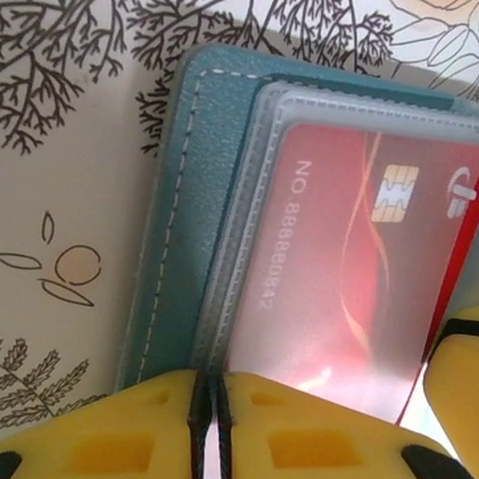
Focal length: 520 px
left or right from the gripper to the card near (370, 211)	Right.
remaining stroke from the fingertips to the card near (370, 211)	0.5in.
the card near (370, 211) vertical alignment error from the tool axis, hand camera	Up by 1.2in.
